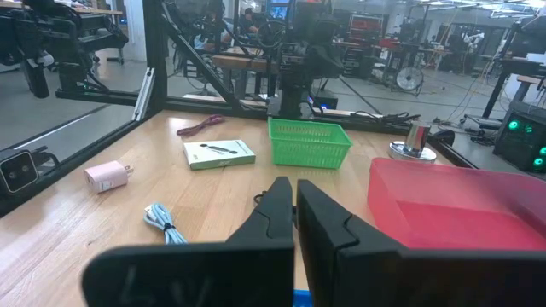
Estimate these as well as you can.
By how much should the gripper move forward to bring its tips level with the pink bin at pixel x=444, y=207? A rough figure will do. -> 28 cm
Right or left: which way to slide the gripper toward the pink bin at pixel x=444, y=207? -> right
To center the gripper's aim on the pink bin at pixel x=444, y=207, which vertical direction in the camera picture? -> down
